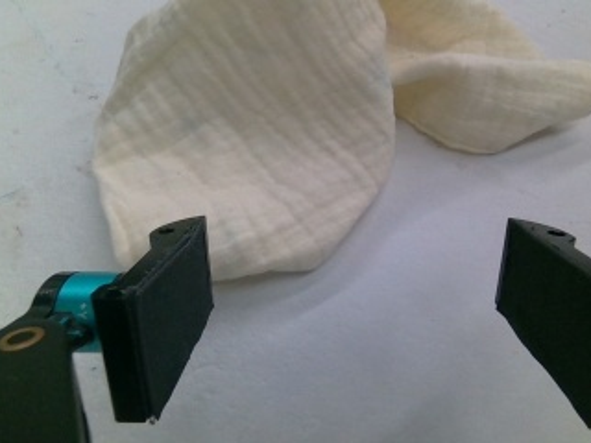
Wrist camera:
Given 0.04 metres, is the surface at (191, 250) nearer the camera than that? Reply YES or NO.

NO

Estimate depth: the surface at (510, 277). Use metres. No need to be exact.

about 0.09 metres

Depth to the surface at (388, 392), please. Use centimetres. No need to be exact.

about 13 centimetres

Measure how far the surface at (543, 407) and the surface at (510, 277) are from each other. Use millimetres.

about 60 millimetres

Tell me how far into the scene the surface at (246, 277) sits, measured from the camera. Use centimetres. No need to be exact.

about 15 centimetres

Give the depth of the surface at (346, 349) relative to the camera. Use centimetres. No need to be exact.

about 14 centimetres

